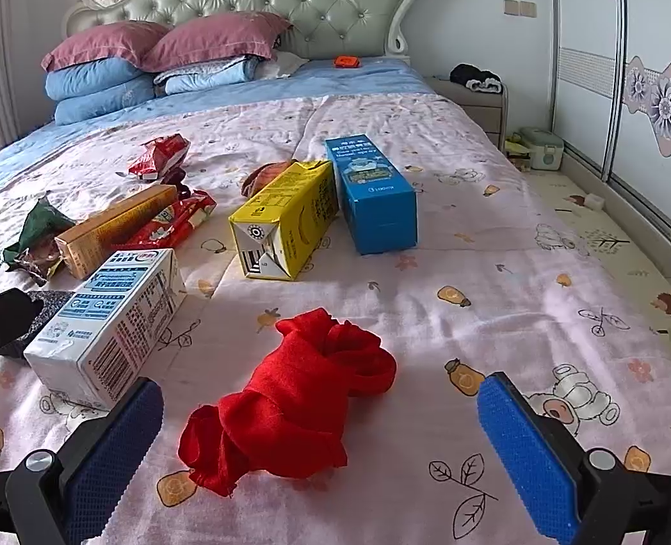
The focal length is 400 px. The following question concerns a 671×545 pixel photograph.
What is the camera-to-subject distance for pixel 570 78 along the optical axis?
63.29 inches

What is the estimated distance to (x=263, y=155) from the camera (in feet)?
1.671

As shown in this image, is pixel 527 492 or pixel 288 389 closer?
pixel 527 492

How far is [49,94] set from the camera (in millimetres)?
1423

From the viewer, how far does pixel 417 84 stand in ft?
3.500

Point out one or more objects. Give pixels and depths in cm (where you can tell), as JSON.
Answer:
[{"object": "yellow carton", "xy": [286, 229], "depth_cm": 24.8}, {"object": "white-and-blue milk carton", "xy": [110, 319], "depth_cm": 18.0}, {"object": "wardrobe", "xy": [635, 31]}, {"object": "crumpled red cloth", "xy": [302, 409], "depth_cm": 13.6}, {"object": "blue box", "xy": [372, 201], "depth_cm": 27.0}]

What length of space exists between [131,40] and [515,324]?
183.1 cm

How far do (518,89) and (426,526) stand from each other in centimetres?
229.7

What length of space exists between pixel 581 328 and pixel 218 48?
1641 mm

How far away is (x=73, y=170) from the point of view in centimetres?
61.8

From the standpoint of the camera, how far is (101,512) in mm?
63

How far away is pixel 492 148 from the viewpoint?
0.548 m

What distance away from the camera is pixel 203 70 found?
144.6 cm

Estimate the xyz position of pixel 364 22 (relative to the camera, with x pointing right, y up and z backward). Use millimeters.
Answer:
(155, 1228, -1648)

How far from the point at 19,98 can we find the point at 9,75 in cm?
19.0

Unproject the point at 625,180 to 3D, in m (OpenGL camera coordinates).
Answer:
(1.255, 0.391, -1.321)

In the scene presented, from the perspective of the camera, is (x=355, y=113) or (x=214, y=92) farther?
(x=214, y=92)
